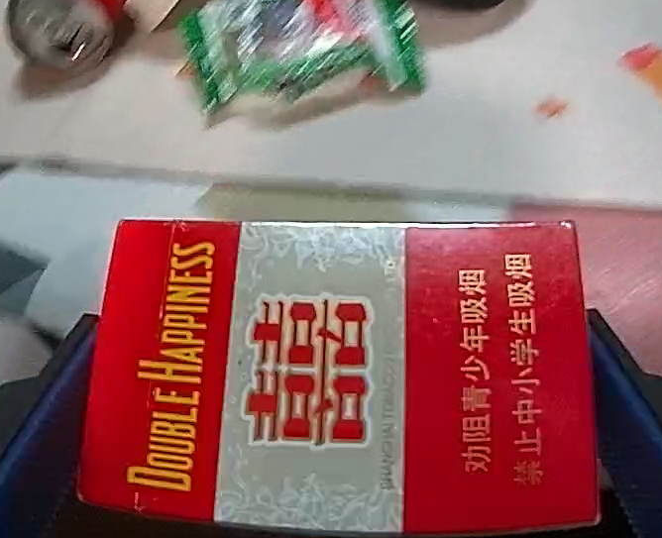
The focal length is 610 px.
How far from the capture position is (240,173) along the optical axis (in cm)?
21.2

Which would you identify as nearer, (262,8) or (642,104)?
(642,104)

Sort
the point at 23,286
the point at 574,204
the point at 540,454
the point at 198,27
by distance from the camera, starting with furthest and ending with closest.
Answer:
the point at 198,27 > the point at 23,286 > the point at 574,204 > the point at 540,454

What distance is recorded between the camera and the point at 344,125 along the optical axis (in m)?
0.22

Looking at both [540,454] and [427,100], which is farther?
[427,100]

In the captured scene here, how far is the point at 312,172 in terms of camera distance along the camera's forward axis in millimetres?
205

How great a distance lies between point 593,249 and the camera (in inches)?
6.65

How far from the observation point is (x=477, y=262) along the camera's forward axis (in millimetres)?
105

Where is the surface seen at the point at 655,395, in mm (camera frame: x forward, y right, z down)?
(86, 50, 22)

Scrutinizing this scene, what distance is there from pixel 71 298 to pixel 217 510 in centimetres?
13.5

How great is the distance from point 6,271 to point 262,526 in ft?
0.56

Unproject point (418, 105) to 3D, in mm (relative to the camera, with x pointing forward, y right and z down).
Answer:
(216, 32, -59)

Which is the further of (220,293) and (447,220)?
(447,220)

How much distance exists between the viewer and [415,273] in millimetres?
105

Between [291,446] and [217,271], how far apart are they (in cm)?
3.4

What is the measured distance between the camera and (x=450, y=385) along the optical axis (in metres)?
0.10

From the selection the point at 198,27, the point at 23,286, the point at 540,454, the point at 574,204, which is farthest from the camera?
the point at 198,27

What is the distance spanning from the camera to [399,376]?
99mm

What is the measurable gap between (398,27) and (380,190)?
0.252 ft

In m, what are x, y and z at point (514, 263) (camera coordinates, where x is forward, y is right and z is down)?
(0.104, 0.032, 0.000)

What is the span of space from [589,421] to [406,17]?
187 mm

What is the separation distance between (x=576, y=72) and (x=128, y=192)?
17.7 cm

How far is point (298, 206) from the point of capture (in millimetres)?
199
